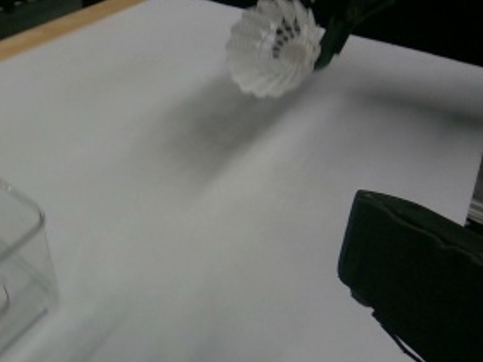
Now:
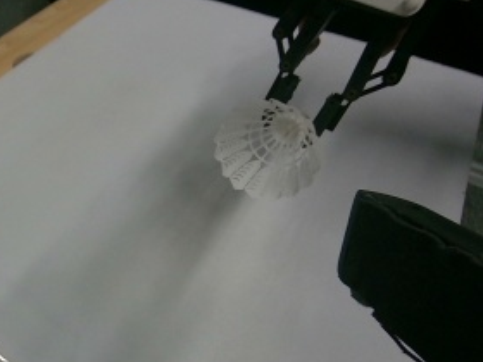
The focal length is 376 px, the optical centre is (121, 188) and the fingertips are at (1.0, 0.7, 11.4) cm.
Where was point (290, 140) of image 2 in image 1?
[298, 64]
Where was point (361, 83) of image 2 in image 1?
out of view
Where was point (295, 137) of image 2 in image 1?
[302, 59]
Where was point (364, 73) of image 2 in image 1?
out of view
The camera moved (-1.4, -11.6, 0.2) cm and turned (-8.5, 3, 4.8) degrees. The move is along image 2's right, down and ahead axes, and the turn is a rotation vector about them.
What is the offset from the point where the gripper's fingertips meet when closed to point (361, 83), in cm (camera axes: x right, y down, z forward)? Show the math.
Same point in image 1: out of view, so can't triangulate
Estimated depth ≈ 24.1 cm
Right of the camera ≈ 15.6 cm
Down from the camera ≈ -6.8 cm
From the fingertips = (right, down, depth) - fingertips = (15.6, -6.8, 24.1) - (1.0, 0.7, 11.4) = (14.6, -7.5, 12.7) cm
Between the fingers? no
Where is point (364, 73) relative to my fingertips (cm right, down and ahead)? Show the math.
Same point in image 1: out of view, so can't triangulate
Estimated depth ≈ 23.7 cm
Right of the camera ≈ 15.6 cm
Down from the camera ≈ -7.3 cm
From the fingertips = (right, down, depth) - fingertips = (15.6, -7.3, 23.7) - (1.0, 0.7, 11.4) = (14.6, -8.0, 12.3) cm
Between the fingers? no
